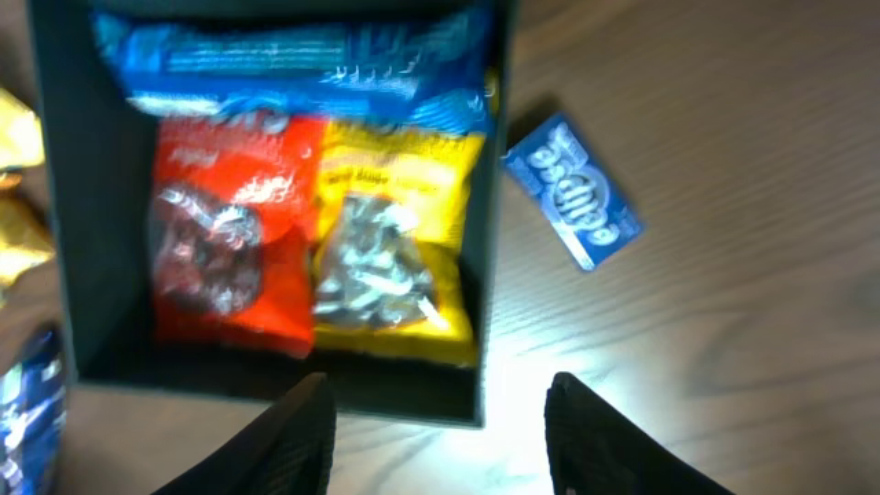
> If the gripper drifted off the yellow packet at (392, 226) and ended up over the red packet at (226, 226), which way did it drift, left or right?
Left
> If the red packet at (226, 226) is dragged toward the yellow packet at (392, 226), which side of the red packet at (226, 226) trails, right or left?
Left
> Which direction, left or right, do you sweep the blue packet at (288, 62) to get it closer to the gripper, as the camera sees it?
Right
